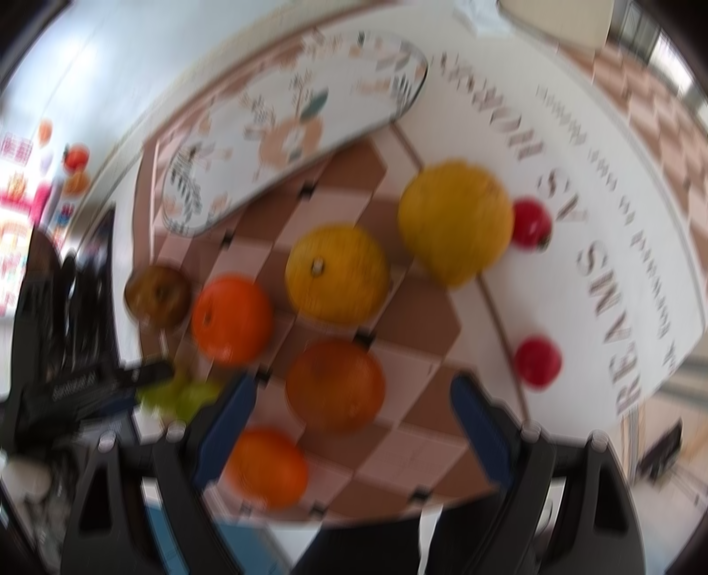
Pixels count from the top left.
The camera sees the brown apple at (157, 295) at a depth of 17.8 centimeters.
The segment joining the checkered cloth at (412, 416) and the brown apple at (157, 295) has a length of 20.8 centimeters.
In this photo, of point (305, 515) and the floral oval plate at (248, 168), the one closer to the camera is point (305, 515).
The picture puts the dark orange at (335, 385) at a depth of 12.8 centimeters.
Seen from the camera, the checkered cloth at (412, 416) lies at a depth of 16.1 centimeters.
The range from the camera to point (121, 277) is 27.8 centimeters.
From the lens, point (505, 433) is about 6.7 centimeters away.
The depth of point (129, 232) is 28.2 centimeters.
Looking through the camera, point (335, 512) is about 16.8 centimeters away.
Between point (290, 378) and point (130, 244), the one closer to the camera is point (290, 378).
